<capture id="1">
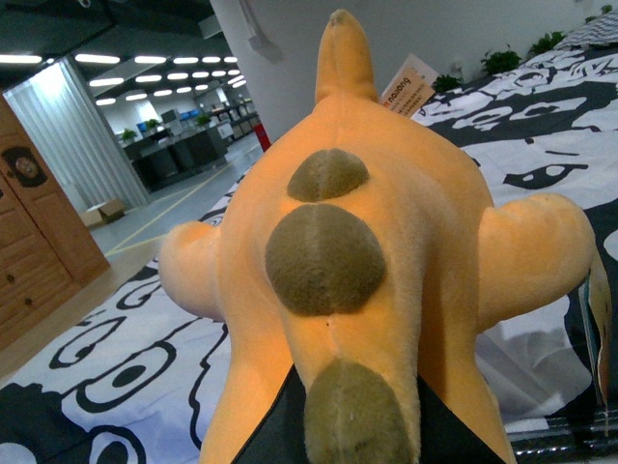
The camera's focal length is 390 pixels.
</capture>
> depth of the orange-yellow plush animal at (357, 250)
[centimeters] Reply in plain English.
Approximately 6.9 cm.
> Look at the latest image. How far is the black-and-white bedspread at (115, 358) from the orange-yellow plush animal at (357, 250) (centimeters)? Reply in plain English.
Roughly 44.1 cm.
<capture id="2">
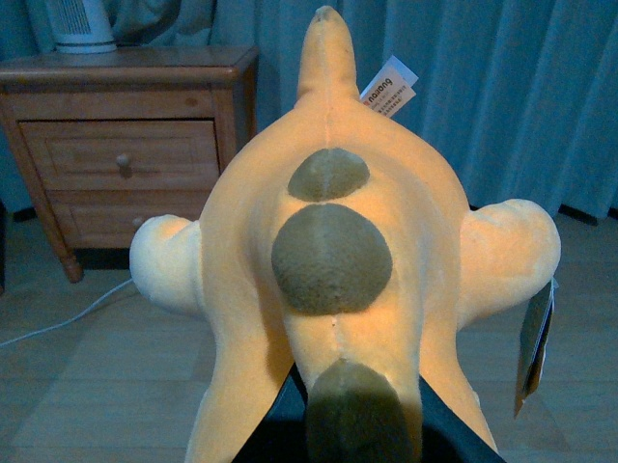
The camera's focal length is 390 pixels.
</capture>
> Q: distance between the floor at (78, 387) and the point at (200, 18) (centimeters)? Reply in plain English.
Roughly 91.7 cm.
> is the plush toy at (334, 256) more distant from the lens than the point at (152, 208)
No.
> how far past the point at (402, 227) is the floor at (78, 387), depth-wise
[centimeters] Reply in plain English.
by 65.0 cm
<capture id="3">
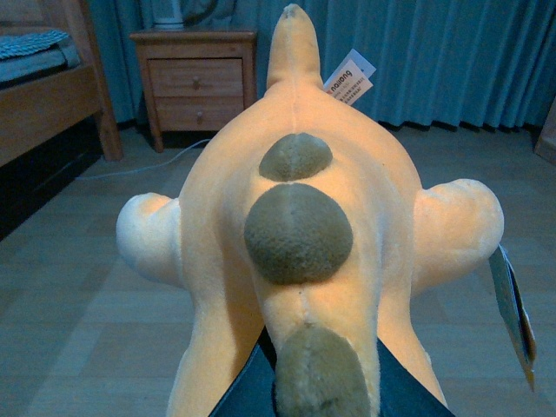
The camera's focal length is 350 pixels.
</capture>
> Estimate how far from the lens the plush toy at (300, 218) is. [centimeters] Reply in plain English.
Estimated at 6.6 cm.
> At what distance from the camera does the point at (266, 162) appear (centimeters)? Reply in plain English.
8.0 cm or so.
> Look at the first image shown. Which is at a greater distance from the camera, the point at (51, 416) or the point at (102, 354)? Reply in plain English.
The point at (102, 354) is the more distant one.
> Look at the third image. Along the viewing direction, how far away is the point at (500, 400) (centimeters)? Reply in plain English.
It's 63.0 cm away.
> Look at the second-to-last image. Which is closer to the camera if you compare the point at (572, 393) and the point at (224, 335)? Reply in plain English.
the point at (224, 335)
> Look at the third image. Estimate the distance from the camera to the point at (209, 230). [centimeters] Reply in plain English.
12.2 cm or so.
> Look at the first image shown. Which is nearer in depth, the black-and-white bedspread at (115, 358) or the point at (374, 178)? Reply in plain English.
The point at (374, 178) is in front.
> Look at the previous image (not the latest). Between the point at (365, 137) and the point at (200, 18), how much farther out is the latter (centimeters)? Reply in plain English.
My estimate is 86.4 cm.
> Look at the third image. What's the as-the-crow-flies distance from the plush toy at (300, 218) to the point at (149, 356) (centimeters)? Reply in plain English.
approx 75.6 cm
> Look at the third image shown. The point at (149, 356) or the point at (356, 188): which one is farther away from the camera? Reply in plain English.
The point at (149, 356) lies farther out.
